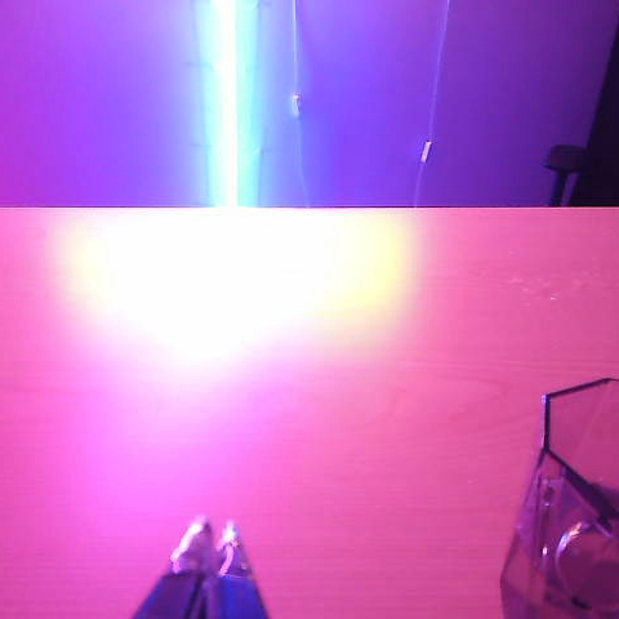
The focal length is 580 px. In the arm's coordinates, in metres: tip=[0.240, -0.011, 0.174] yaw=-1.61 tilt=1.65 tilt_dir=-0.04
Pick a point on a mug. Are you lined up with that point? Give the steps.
Mug: at (599, 515)
Going straight down, the gripper lands: below the picture
Offset right in the picture ~ 0.104 m
Offset up in the picture ~ 0.061 m
Picture right, in the arm's axes = (cos(yaw), sin(yaw)) = (cos(-1.61), sin(-1.61)) = (-0.039, -0.999)
Picture up, in the arm's axes = (-sin(yaw), cos(yaw)) = (0.999, -0.039)
Move = offset right * picture right + offset up * picture up = 0.104 * (-0.039, -0.999) + 0.061 * (0.999, -0.039) = (0.057, -0.106) m
Goal = tip + move = (0.240, -0.011) + (0.057, -0.106) = (0.297, -0.117) m
Distance to move = sqrt(0.057**2 + (-0.106)**2) = 0.120 m
Lined up (within 0.02 m)? 0.120 >= 0.02, so no
